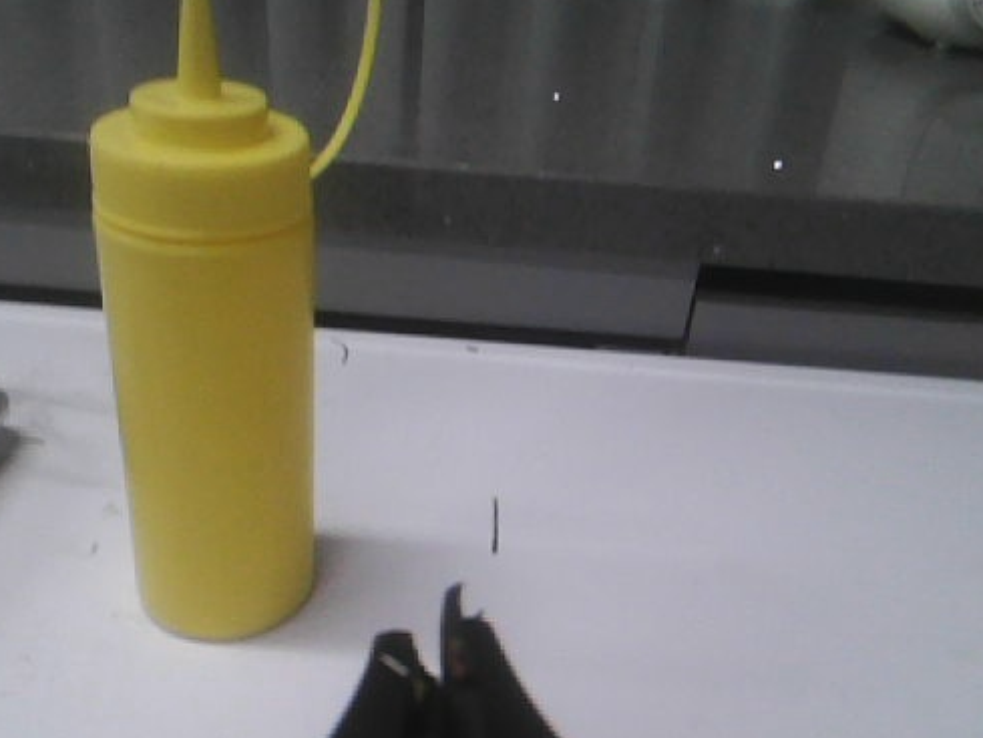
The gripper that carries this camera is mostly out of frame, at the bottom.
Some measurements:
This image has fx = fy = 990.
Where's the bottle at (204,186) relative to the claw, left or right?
Left
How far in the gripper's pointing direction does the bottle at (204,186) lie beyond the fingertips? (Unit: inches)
6.5 inches
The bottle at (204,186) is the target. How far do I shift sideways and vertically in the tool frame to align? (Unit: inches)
Left by 2.4 inches / up by 1.6 inches
